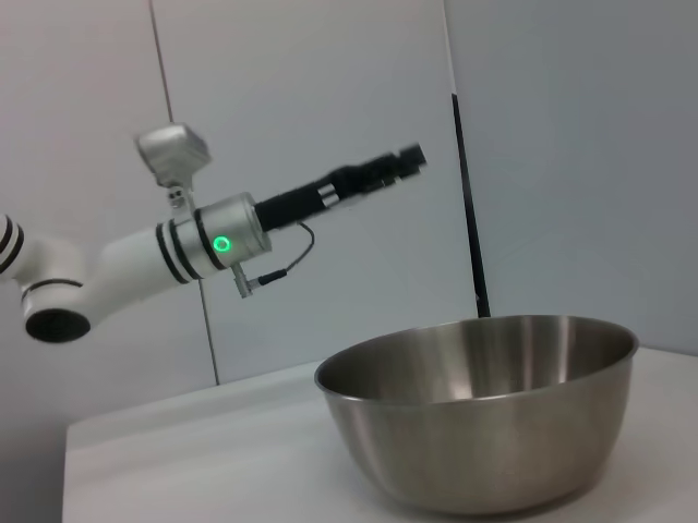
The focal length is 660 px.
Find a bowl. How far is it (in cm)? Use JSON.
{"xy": [488, 414], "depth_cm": 37.8}
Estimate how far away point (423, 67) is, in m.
0.948
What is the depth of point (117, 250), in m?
0.568
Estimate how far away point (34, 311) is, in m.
0.547
